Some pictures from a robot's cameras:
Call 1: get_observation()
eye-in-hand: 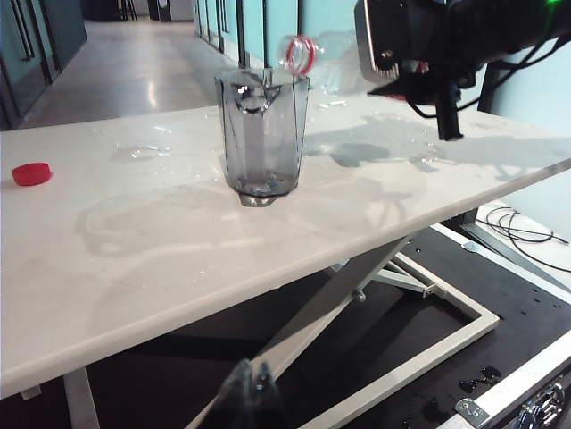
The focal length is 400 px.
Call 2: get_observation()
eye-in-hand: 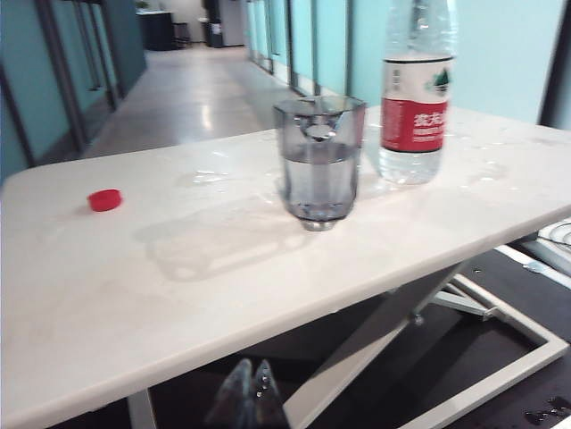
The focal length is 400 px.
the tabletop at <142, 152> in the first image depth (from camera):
477 mm
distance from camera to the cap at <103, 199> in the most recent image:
429 mm
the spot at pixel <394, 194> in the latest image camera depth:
427 mm
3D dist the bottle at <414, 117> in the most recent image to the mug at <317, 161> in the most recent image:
131 mm
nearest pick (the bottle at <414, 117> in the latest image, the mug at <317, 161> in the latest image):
The mug
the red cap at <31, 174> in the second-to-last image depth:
393 mm
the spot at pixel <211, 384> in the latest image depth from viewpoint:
586 mm
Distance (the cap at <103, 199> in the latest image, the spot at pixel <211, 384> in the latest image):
315 mm
